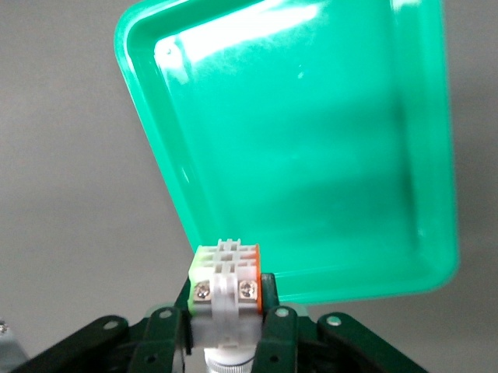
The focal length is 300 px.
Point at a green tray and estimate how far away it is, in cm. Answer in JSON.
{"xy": [294, 116], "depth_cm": 28.9}
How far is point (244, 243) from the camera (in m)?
0.350
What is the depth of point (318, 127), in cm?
28.9
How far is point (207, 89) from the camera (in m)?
0.293
